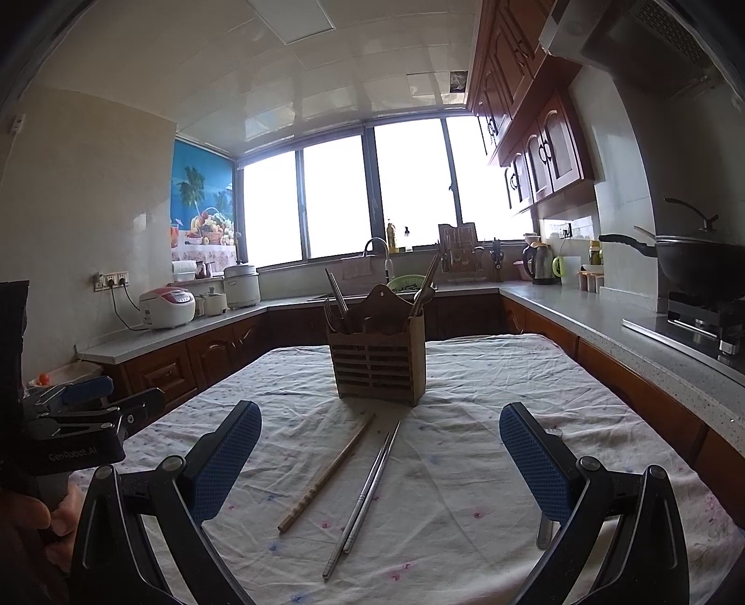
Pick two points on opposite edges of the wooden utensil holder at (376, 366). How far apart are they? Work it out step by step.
Real size: about 15.6 cm
Edge pixels: (334, 372), (425, 359)
Apparent size = sqrt((425 - 334)^2 + (372 - 359)^2) = 92 px
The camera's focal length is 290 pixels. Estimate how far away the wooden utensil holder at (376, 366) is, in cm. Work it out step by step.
Distance from the camera = focal length * real size / apparent size = 290 * 15.6 / 92 = 49.2 cm
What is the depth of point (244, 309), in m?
1.723
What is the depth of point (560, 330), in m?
0.704
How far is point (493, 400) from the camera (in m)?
0.405
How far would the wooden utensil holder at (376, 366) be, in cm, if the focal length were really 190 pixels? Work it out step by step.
Distance from the camera = focal length * real size / apparent size = 190 * 15.6 / 92 = 32.2 cm
